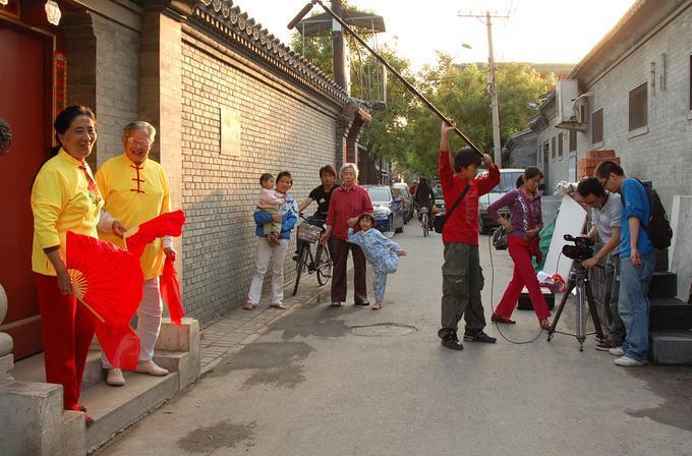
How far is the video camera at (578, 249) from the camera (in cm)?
639.5
